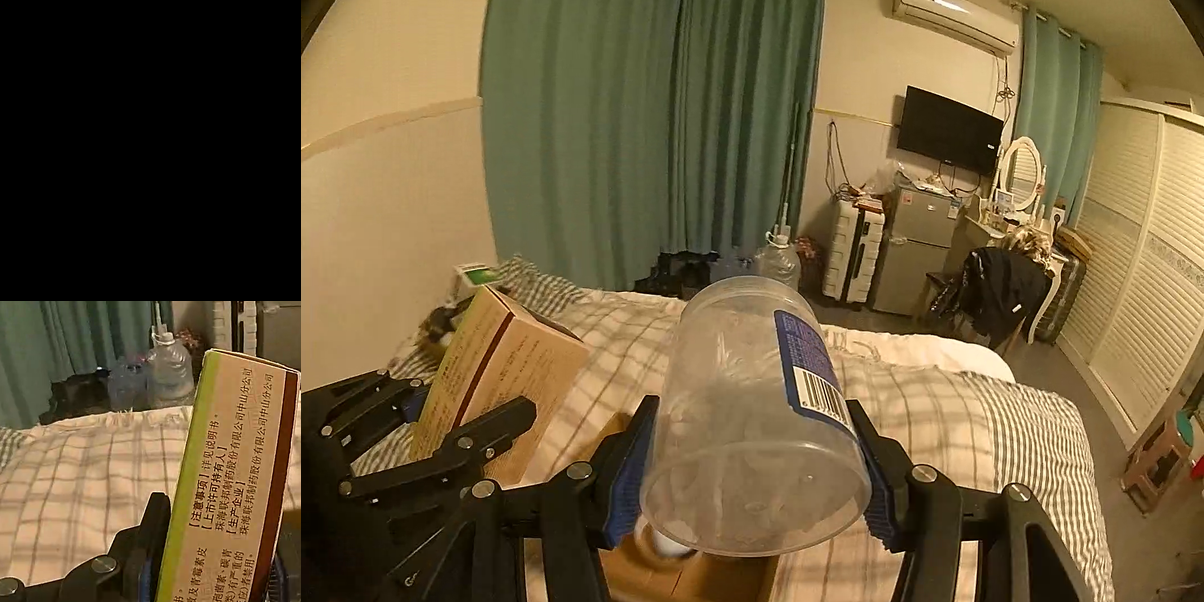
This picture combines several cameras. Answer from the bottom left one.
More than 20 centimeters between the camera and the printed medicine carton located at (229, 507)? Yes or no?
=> no
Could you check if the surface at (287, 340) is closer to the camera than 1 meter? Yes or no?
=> no
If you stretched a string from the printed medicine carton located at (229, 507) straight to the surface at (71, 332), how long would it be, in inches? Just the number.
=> 95.2
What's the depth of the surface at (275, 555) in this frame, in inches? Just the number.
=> 3.3
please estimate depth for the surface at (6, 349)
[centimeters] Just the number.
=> 154.9
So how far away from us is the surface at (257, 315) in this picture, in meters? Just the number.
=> 1.867
